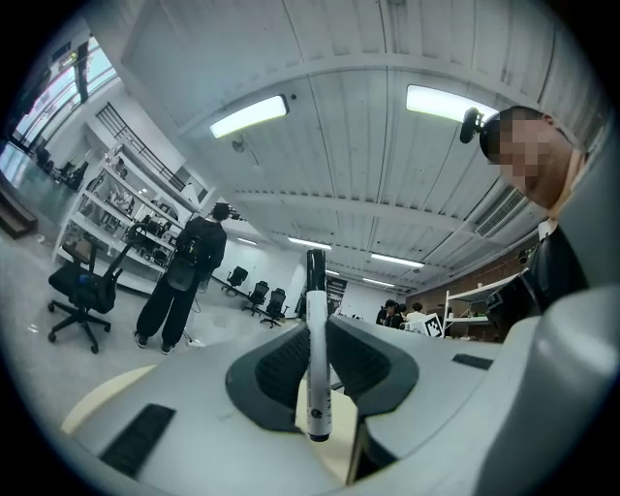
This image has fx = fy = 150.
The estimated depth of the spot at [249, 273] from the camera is 16.7 ft.
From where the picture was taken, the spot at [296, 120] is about 4.6 ft away.
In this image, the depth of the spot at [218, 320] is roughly 9.3 ft.
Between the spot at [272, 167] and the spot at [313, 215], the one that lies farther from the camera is the spot at [313, 215].
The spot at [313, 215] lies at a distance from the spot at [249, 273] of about 11.2 ft.
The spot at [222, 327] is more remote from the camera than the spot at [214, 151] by 1.4 ft.
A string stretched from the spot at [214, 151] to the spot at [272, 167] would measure 4.1 ft.
